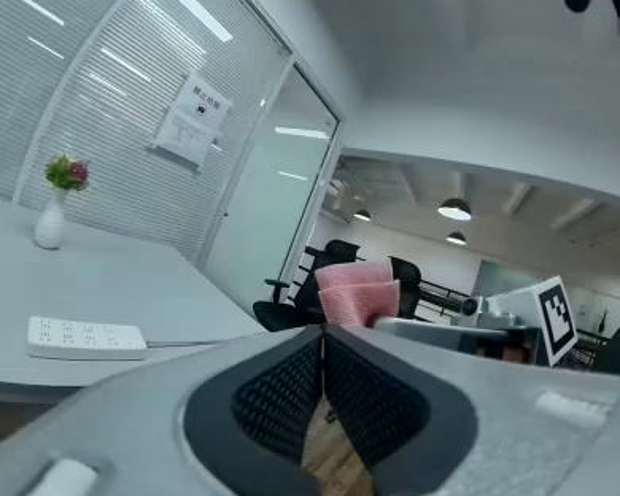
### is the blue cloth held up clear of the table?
The cloth is pink, not blue.

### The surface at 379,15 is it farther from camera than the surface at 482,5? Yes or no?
yes

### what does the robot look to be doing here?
It seems to be handling a pink cloth near the table.

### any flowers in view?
Yes, in a vase.

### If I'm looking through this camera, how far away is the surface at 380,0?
roughly 1.6 metres

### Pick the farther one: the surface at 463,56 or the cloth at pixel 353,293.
the surface at 463,56

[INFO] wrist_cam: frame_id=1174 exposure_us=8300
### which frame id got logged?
1174

